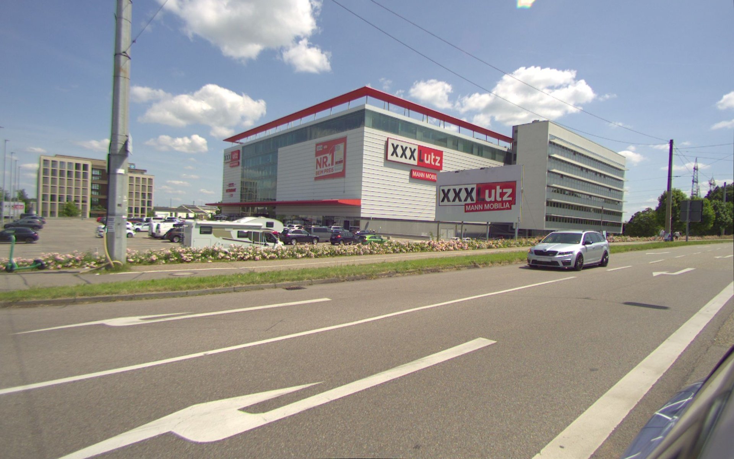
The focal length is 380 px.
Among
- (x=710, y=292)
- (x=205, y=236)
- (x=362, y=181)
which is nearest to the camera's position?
(x=710, y=292)

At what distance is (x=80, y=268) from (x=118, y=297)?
626 cm

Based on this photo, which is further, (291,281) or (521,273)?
(521,273)

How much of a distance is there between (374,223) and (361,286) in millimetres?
66954

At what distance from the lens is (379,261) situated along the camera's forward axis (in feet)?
44.1

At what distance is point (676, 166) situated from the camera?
43713 millimetres

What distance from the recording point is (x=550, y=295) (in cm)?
830

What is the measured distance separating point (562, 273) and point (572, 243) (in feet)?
6.68

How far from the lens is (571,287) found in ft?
30.6

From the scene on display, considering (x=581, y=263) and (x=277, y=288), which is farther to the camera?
(x=581, y=263)

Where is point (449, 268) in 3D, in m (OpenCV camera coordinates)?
(3.05, 1.47, 13.26)

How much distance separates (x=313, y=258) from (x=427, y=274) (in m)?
5.17

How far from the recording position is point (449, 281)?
10150 millimetres

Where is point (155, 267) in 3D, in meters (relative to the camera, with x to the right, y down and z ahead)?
(-6.48, 1.29, 11.88)

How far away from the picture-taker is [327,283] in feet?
32.6

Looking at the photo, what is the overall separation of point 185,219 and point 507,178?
23.7m

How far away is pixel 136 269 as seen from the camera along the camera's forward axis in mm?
11580

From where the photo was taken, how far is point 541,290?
8843mm

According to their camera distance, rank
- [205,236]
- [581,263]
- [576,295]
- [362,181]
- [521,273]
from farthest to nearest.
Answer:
[362,181]
[205,236]
[581,263]
[521,273]
[576,295]

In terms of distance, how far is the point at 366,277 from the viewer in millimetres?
10925

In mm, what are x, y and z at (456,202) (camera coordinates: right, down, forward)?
(8072, -1886, 32389)

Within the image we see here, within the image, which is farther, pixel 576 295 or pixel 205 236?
pixel 205 236

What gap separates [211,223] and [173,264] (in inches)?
518
